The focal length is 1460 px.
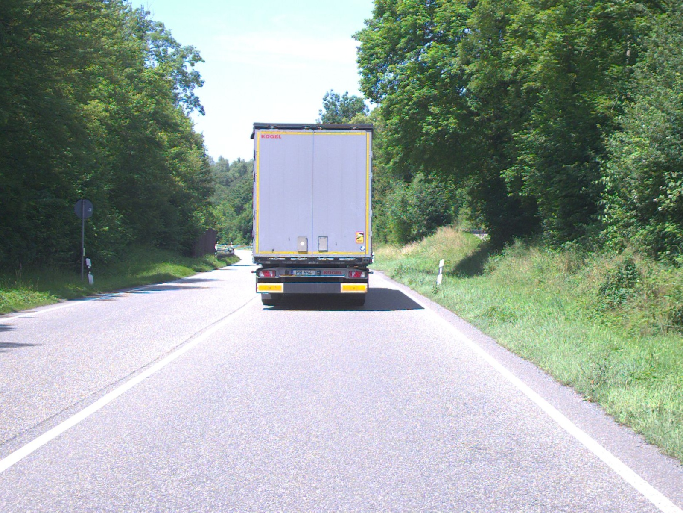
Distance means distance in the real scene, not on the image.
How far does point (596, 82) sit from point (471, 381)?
23911mm

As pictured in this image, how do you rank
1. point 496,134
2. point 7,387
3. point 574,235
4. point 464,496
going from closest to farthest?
1. point 464,496
2. point 7,387
3. point 574,235
4. point 496,134

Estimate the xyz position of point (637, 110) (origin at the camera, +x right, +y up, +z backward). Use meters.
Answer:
(7.32, 3.60, -36.11)

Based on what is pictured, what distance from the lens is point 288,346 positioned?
21.1 meters

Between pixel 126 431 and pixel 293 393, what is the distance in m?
3.33

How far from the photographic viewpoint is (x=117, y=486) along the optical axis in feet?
29.9

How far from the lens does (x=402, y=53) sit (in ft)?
192

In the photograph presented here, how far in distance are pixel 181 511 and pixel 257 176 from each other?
22143 millimetres

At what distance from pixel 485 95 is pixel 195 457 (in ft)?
151

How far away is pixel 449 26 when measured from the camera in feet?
181

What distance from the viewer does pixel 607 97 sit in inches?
1690

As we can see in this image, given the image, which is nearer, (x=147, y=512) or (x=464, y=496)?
(x=147, y=512)

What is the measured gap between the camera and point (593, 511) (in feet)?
27.7

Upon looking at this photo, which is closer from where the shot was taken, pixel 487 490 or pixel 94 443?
pixel 487 490

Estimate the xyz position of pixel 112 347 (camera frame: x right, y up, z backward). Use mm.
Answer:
(-3264, -1283, -20922)

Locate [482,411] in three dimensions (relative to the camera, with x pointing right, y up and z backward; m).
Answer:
(1.30, -1.41, -13.44)

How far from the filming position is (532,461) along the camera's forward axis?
10.4 meters

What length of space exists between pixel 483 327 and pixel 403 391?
11492 mm

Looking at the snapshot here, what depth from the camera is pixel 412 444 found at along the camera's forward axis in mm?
11135

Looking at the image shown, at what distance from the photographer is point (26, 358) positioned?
1858 cm

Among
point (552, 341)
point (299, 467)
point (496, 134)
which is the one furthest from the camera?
point (496, 134)

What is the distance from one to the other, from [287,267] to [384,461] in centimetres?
2120
